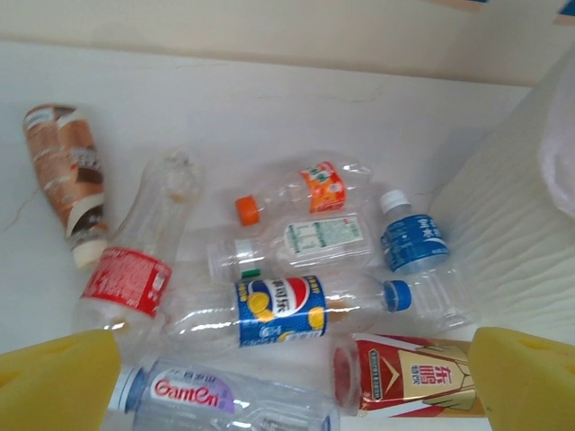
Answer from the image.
Tip to tip, the blue-labelled bottle at [414, 246] measures about 94 mm.
The blue-labelled bottle at [414, 246] has a width of 59 mm.
